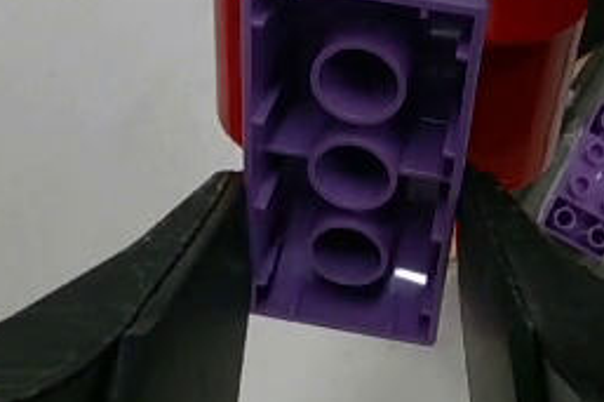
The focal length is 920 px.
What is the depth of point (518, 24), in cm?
14.1
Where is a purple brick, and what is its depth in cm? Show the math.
Position in the image: (363, 55)
Endpoints: (245, 133), (463, 166)
Size in the image = √((463 − 245)² + (166 − 133)²) = 220 px
Real size ≈ 3.1 cm
Depth = focal length × real size / size in the image = 920 × 3.1 / 220 = 13.0 cm
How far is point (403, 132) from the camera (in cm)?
13.1
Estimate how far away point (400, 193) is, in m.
0.141
